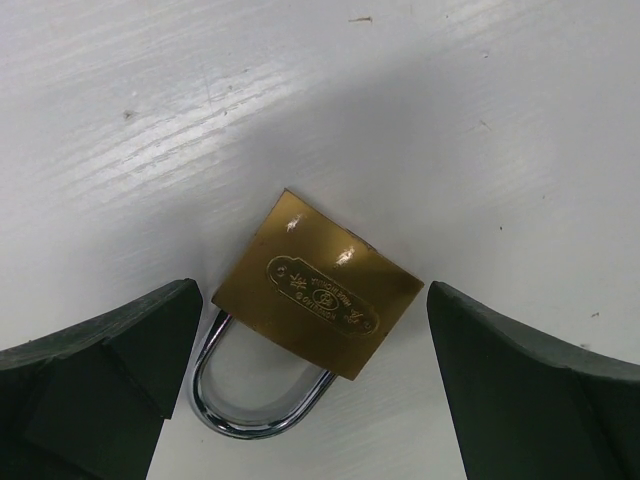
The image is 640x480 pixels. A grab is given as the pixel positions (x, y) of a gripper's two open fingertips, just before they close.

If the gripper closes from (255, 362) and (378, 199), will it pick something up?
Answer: Yes

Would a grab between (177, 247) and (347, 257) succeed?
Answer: No

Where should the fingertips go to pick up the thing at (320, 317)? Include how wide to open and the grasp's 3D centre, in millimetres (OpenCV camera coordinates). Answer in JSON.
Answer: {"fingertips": [[267, 355], [370, 209]], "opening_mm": 73, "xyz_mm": [-3, 17, 158]}

